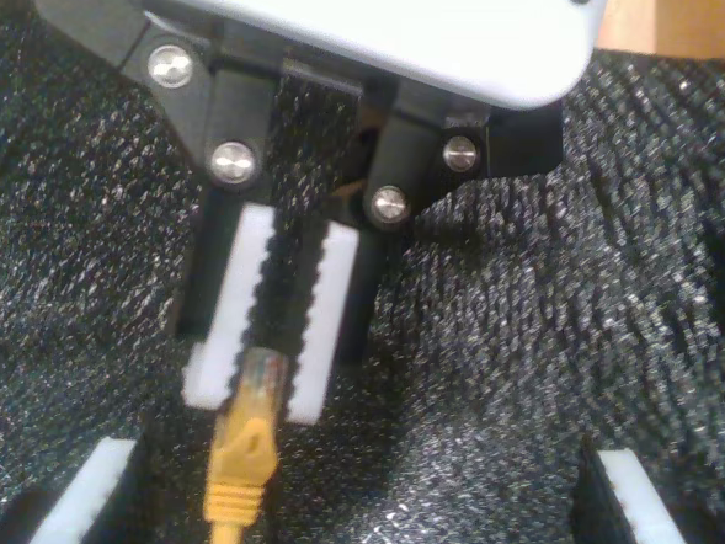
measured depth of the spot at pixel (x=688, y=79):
443 millimeters.
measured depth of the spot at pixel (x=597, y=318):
419 millimeters.
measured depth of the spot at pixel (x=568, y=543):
400 millimeters.
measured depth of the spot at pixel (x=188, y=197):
428 millimeters.
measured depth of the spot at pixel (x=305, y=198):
427 millimeters.
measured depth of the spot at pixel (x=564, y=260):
424 millimeters.
